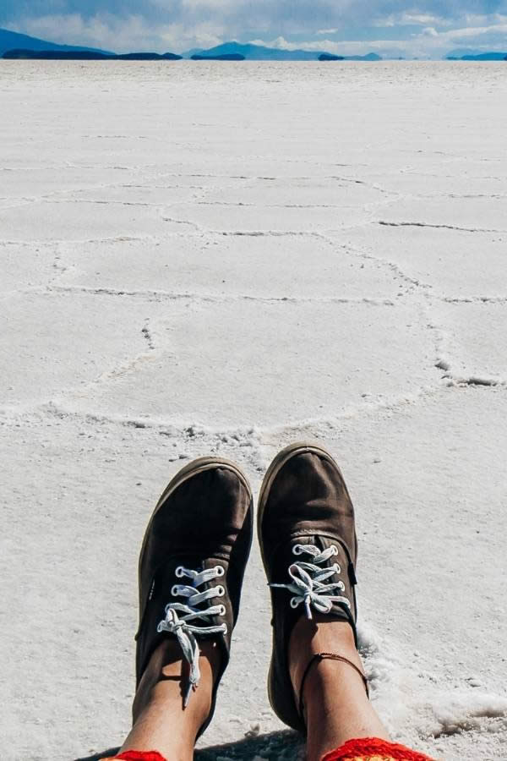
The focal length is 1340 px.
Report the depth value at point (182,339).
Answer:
Approximately 71 inches.
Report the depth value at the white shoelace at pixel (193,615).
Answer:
Approximately 44 inches.
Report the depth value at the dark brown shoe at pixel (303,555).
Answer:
Approximately 48 inches.
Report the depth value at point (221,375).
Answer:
Approximately 65 inches.
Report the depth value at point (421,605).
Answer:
Approximately 47 inches.
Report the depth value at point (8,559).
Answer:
Approximately 49 inches.
